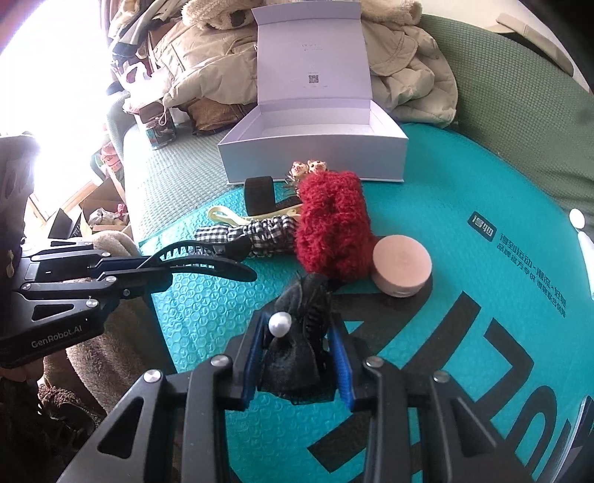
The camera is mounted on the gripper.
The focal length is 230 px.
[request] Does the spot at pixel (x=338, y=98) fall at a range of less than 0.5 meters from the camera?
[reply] Yes
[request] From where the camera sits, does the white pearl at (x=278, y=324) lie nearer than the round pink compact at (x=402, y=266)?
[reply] Yes
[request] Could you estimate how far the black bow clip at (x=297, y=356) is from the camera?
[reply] 8.7 centimeters.
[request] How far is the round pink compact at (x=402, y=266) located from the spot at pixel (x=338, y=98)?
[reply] 36.5 centimeters or so.
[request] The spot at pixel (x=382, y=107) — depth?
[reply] Roughly 37.6 centimeters.
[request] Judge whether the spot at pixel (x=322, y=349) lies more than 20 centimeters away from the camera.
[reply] No
